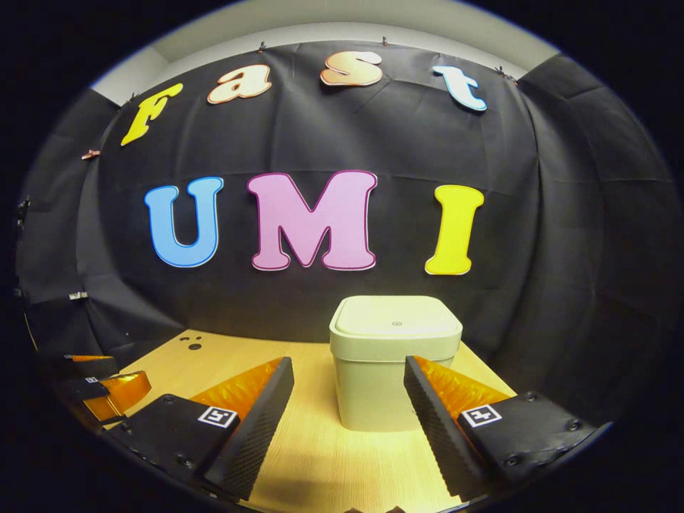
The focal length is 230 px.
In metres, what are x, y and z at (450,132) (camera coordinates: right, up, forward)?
(0.325, 0.432, 0.540)

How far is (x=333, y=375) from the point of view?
56.8 cm

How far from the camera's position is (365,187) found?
22.74 inches

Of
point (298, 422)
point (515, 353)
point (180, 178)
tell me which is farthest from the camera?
point (515, 353)

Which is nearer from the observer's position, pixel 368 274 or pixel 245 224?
pixel 245 224

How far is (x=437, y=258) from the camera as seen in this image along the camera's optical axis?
0.642 m

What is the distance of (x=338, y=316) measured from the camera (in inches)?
14.58

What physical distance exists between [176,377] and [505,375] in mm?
1199

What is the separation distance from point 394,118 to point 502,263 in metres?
0.632

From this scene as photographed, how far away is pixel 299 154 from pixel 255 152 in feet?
0.413

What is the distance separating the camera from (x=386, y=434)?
0.306 metres

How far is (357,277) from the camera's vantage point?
0.659 m

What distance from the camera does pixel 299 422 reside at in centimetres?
36.4

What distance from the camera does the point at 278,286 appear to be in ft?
2.189

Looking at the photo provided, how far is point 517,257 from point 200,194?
41.17 inches

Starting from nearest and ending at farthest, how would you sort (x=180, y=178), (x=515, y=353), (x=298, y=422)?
(x=298, y=422), (x=180, y=178), (x=515, y=353)

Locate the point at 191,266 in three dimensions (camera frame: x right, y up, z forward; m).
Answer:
(-0.478, -0.030, 0.612)

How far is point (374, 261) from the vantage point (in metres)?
0.643

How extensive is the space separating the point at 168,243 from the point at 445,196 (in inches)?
33.78

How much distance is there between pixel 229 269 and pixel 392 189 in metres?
0.545

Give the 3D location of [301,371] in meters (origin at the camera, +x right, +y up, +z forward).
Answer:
(-0.120, -0.379, 0.584)

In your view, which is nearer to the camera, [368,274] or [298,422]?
[298,422]
